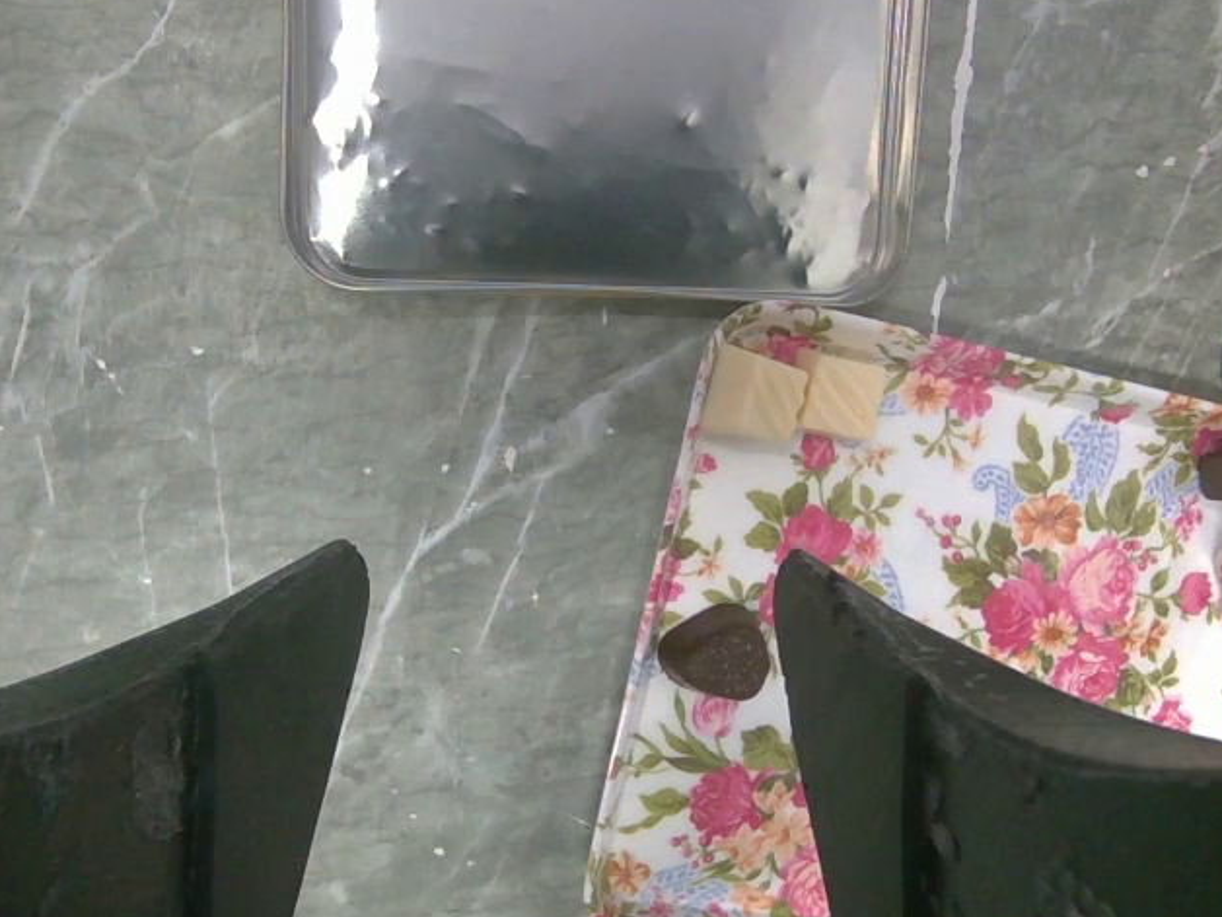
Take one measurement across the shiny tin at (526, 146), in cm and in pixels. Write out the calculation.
Actual span: about 19.2 cm
Edge pixels: (285, 146), (913, 146)
Apparent span = 913 - 285 = 628 px
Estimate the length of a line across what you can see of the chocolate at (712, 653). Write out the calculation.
Actual span: about 2.7 cm
Edge pixels: (699, 615), (728, 697)
Apparent span = sqrt((728 - 699)^2 + (697 - 615)^2) = 87 px
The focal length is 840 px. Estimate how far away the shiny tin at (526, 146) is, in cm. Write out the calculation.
Depth = focal length * actual span / apparent span = 840 * 19.2 / 628 = 25.7 cm
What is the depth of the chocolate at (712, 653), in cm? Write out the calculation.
Depth = focal length * actual span / apparent span = 840 * 2.7 / 87 = 26.1 cm
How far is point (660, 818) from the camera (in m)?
0.280
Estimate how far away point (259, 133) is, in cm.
23.9
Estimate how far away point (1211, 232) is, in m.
0.288
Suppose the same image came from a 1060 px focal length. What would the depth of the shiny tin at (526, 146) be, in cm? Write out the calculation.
Depth = focal length * actual span / apparent span = 1060 * 19.2 / 628 = 32.4 cm
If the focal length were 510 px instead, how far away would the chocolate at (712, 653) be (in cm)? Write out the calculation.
Depth = focal length * actual span / apparent span = 510 * 2.7 / 87 = 15.8 cm
